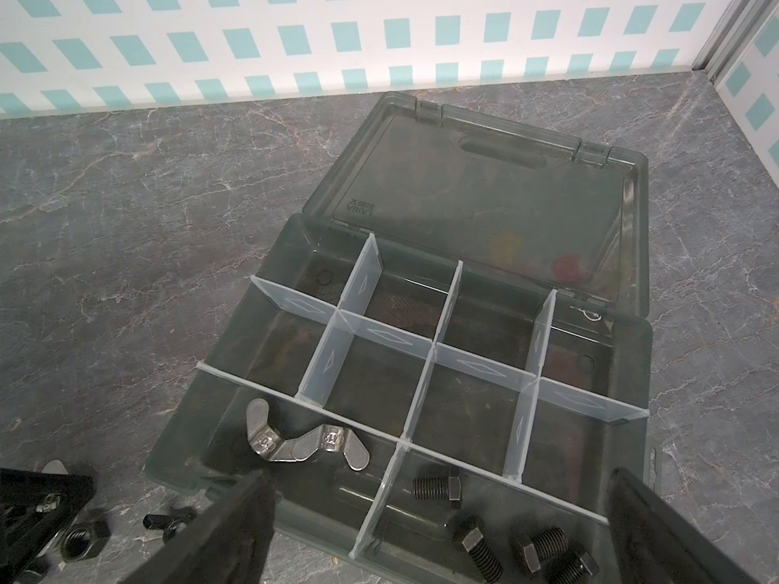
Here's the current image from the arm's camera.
<question>What's the lateral misalignment of the pale divider located at (381,500) relative to the jaws?</question>
<answer>1.5 inches left.</answer>
<question>Give me the depth of the pale divider located at (381,500).</question>
<answer>Approx. 8.5 inches.</answer>
